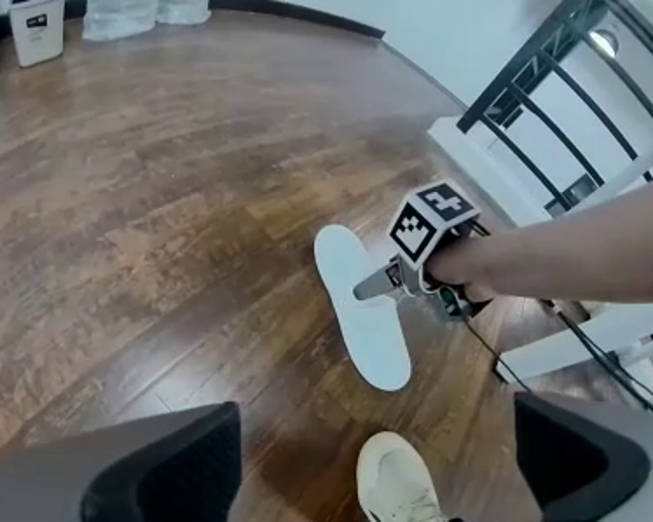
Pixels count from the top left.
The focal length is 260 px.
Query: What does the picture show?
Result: A person's hand holds a gripper device with black-and-white marker patterns next to a flat white sole-shaped object above a brown wood-look floor, with a white shoe and a black railing also in view.
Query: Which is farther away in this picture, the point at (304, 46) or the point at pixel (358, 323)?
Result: The point at (304, 46) is the more distant one.
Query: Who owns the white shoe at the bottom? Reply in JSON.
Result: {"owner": null, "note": "can't tell from the photo"}
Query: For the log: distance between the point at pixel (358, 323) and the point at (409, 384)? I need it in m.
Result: Best guess: 0.145 meters.
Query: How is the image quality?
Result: The scene is well lit and fairly clear, though slightly soft and distorted by a wide-angle lens.
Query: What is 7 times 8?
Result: 7 times 8 is 56.
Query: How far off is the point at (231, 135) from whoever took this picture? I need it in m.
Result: The depth is 0.594 meters.
